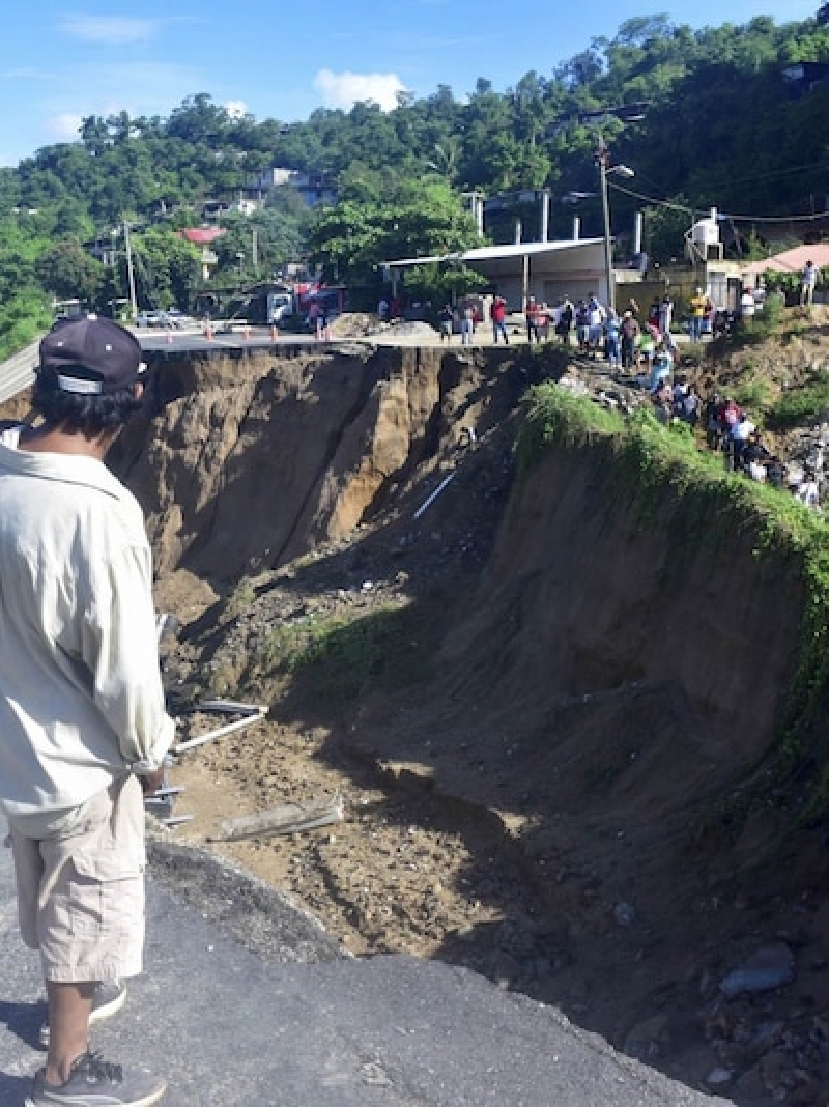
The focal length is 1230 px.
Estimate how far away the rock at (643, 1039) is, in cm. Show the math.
Edges: (624, 1039), (664, 1039)
True span ≈ 17.3 cm
Apparent span = 664 - 624 = 40 px
Depth = focal length · true span / apparent span = 1230 · 17.3 / 40 = 532.0 cm
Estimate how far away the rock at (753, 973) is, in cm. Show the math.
Edges: (719, 985), (795, 962)
True span ≈ 34.7 cm
Apparent span = √((795 - 719)² + (985 - 962)²) = 79 px
Depth = focal length · true span / apparent span = 1230 · 34.7 / 79 = 540.3 cm
